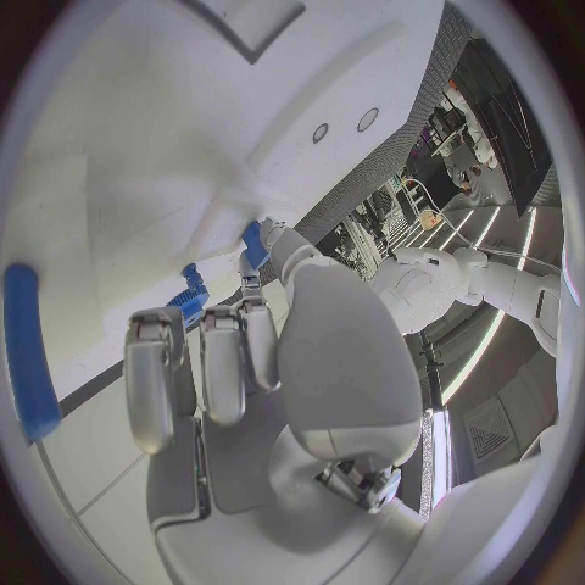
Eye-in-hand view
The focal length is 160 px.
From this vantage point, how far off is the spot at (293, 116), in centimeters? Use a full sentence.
In this image, the depth of the spot at (293, 116) is roughly 6.7 centimeters.

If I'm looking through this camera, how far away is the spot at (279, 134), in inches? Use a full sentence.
The spot at (279, 134) lies at roughly 2.9 inches from the camera.

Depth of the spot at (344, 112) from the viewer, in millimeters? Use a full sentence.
The distance from the camera to the spot at (344, 112) is 79 millimeters.

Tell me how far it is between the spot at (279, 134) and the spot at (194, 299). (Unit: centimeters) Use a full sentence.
The 3D distance between the spot at (279, 134) and the spot at (194, 299) comes to 15.2 centimeters.

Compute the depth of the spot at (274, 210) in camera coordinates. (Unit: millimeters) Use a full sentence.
Looking through the camera, the spot at (274, 210) is about 152 millimeters away.

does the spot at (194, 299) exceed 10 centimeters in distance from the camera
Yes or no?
yes

